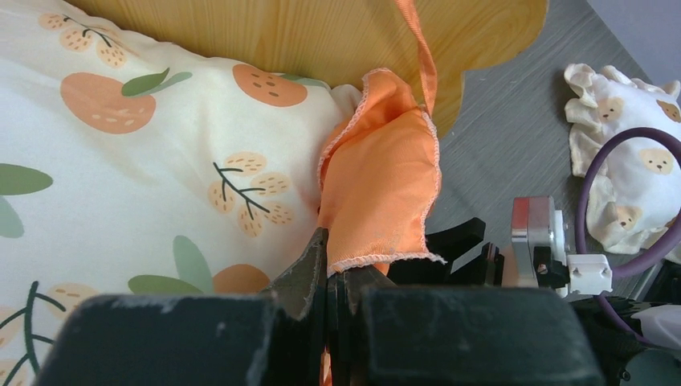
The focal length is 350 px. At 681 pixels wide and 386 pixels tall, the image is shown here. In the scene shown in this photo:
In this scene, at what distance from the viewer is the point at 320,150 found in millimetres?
173

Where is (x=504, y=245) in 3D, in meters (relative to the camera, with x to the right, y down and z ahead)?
(0.185, 0.058, 0.388)

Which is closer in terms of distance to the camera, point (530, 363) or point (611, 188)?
point (530, 363)

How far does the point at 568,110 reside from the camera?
45.3 cm

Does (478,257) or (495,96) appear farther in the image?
(495,96)

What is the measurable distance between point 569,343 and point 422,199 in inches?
3.65

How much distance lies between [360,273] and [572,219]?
1.418 feet

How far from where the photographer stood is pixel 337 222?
4.93 inches

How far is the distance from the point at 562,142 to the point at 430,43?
0.389m

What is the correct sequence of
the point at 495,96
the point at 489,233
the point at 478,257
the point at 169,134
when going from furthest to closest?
1. the point at 495,96
2. the point at 489,233
3. the point at 478,257
4. the point at 169,134

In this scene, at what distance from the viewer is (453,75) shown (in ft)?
0.546

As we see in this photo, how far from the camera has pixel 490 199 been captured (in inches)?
15.66

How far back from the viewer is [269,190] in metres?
0.166

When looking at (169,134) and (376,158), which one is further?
(169,134)

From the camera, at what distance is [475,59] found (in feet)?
0.516

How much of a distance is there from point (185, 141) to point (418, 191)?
114mm

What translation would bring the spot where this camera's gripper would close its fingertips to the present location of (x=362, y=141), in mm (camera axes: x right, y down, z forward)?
(13, -41, 3)

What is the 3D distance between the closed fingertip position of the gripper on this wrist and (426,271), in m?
0.154

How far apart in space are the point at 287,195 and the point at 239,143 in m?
0.035

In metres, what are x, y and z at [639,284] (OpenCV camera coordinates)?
(0.383, 0.115, 0.439)

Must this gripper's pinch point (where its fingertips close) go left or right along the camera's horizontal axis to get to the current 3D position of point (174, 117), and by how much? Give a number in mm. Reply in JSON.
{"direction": "left", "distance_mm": 77}

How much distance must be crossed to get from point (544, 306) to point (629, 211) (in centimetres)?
48.1

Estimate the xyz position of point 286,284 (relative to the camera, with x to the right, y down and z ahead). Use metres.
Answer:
(-0.014, 0.023, 0.088)

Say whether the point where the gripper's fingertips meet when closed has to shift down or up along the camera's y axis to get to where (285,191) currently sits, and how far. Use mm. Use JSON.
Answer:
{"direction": "up", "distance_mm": 19}

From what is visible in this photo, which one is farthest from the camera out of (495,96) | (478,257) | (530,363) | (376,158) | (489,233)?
(495,96)

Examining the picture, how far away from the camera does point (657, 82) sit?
1.835 feet

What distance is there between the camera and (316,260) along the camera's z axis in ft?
0.351
